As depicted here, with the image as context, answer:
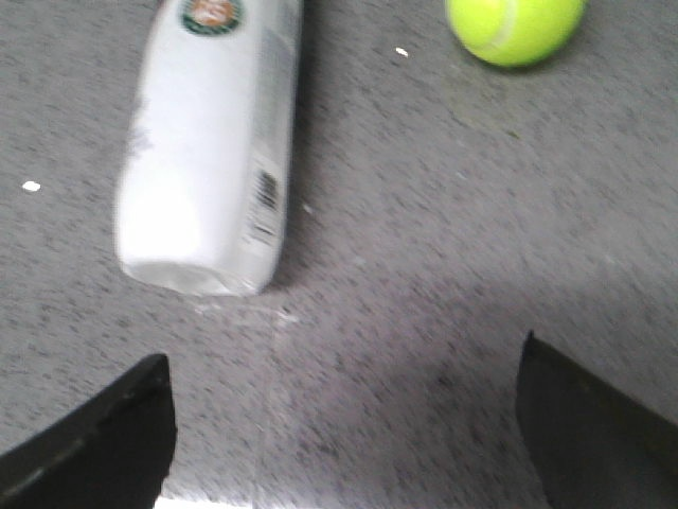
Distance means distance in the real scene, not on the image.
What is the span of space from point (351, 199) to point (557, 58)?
0.14 meters

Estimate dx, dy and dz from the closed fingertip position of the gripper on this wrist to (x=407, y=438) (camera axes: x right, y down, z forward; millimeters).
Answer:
(29, 56, 118)

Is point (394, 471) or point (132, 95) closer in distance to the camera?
point (394, 471)

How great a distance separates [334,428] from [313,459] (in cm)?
1.6

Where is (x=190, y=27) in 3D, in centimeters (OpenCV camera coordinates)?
(-6.6, -9.8, 23.9)

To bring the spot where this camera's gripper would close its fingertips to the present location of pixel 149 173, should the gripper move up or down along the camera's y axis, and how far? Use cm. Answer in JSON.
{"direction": "up", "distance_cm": 6.1}

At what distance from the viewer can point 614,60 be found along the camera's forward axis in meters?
0.29

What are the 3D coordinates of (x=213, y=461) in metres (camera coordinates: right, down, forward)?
(-0.056, 0.100, 0.240)

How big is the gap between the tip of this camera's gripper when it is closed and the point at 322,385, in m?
0.14

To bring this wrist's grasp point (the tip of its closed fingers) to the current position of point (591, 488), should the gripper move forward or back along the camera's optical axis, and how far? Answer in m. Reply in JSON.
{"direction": "back", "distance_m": 0.030}

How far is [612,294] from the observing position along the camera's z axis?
246 millimetres

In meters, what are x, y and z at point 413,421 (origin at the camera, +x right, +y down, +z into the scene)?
(0.035, 0.081, 0.236)

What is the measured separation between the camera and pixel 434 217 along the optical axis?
0.886ft

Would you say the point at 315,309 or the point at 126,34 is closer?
the point at 315,309

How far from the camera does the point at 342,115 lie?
0.30m

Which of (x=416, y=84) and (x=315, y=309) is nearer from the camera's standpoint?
(x=315, y=309)

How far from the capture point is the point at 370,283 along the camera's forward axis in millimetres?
261

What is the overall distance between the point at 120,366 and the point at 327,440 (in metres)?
0.11

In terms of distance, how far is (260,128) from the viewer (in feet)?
0.77

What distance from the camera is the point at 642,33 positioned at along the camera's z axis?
0.969ft

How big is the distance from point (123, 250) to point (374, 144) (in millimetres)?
143

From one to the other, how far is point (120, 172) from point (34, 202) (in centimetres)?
5.2

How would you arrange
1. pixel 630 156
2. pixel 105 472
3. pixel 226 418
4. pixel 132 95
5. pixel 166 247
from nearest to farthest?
1. pixel 105 472
2. pixel 166 247
3. pixel 226 418
4. pixel 630 156
5. pixel 132 95

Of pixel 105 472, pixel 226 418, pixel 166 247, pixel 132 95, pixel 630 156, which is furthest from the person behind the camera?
pixel 132 95

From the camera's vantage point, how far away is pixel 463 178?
276mm

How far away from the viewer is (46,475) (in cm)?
7.0

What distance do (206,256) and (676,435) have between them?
0.17m
